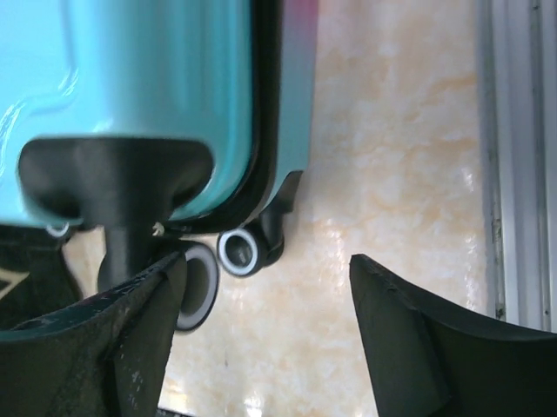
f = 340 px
> From this vantage point, how far off is the spot at pixel [59, 135]?
6.2 inches
> From this vantage point, how far off is the spot at pixel [157, 80]?
6.2 inches
> From this vantage point, how far off is the spot at pixel [10, 299]?
19.4 inches
> From this vantage point, how far off is the spot at pixel [550, 268]?
11.0 inches
> From this vantage point, how far off is the spot at pixel [63, 123]?
6.1 inches
> From this vantage point, how far off is the spot at pixel [481, 33]?
10.6 inches
> Need depth of the spot at pixel [39, 213] from the camera.
7.0 inches
